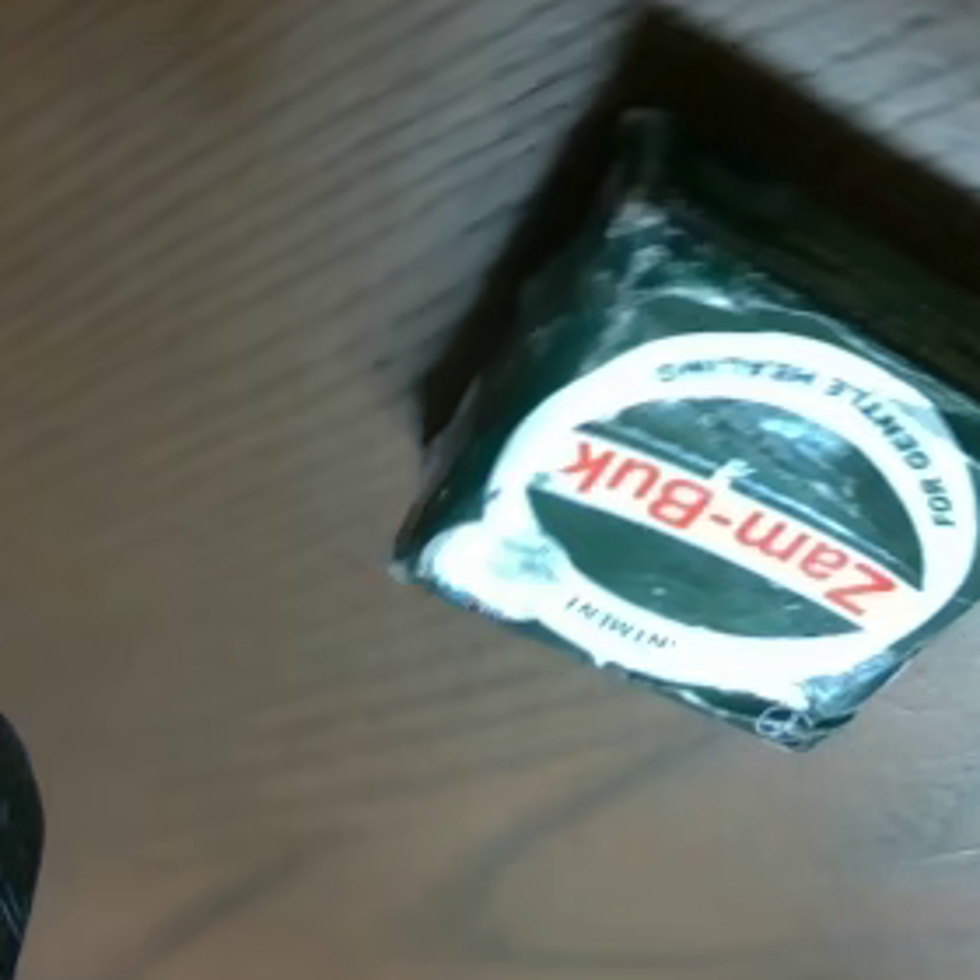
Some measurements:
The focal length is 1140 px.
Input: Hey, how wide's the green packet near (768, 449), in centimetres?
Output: 6.3
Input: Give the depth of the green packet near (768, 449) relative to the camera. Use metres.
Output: 0.123
